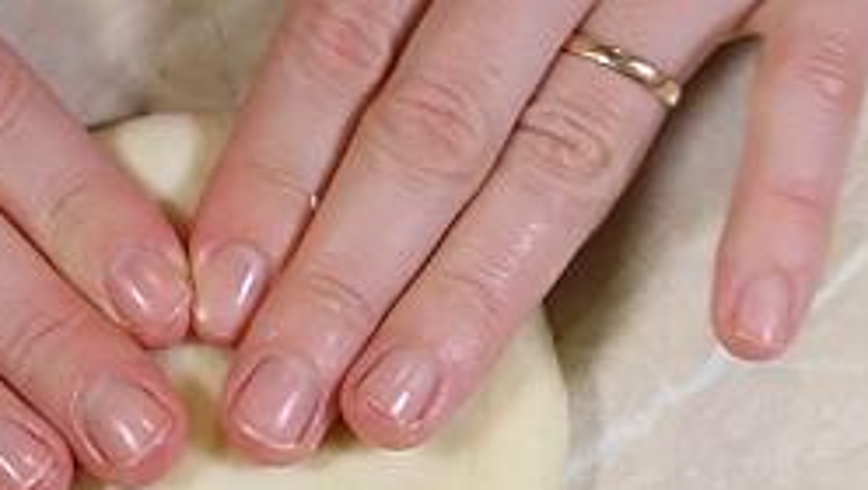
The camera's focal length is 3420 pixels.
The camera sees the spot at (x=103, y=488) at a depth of 0.539 metres.
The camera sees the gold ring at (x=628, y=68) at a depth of 0.544 metres.
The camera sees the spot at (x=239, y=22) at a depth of 0.588 metres.
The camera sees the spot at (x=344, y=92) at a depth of 0.544 metres.
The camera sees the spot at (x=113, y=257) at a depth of 0.529 metres.
